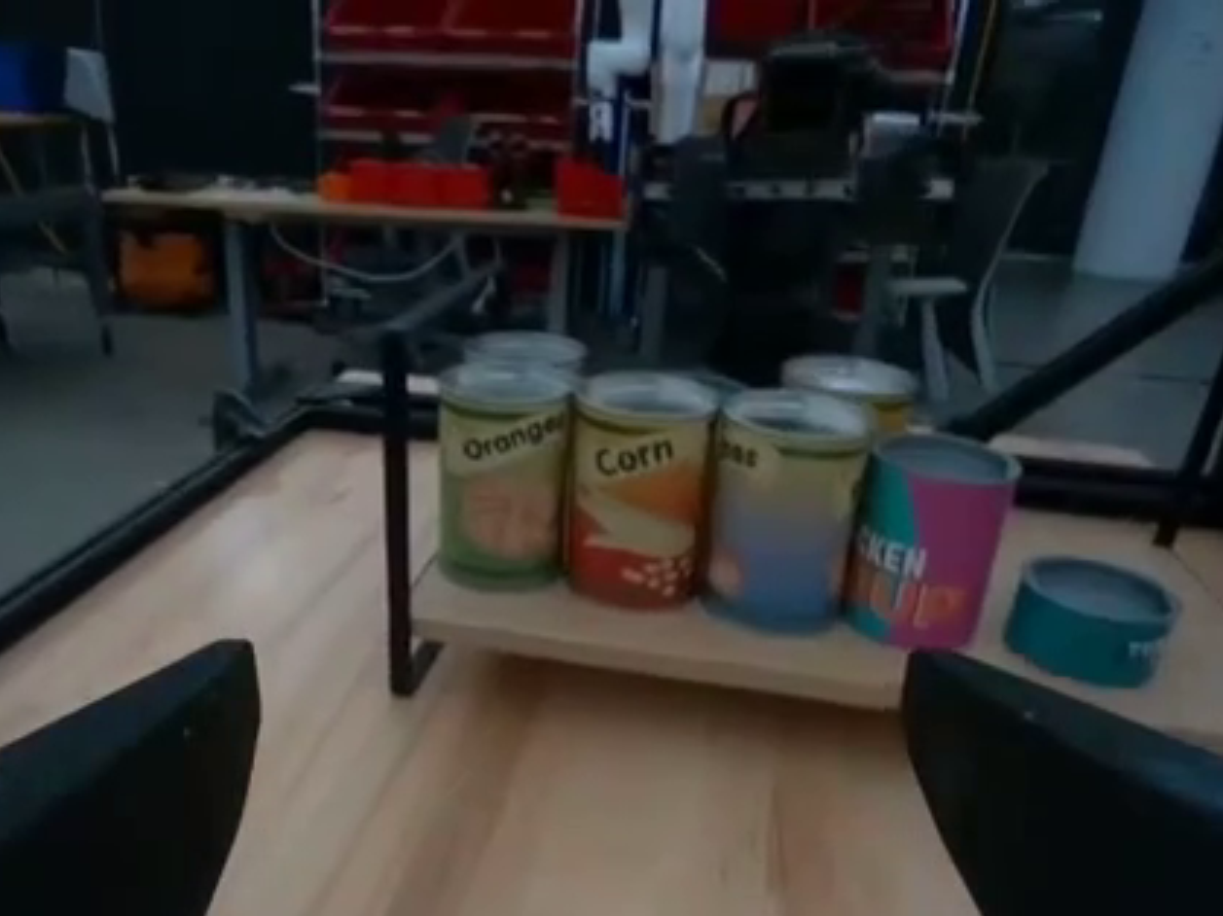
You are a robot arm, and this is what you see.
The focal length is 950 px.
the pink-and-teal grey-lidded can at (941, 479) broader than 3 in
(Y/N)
N
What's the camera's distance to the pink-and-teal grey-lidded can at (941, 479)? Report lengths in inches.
15.8 in
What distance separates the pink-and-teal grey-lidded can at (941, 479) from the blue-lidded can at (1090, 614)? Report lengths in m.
0.087 m
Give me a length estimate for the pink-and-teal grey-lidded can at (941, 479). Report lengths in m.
0.101 m
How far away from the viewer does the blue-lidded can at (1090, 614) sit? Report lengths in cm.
40.2 cm
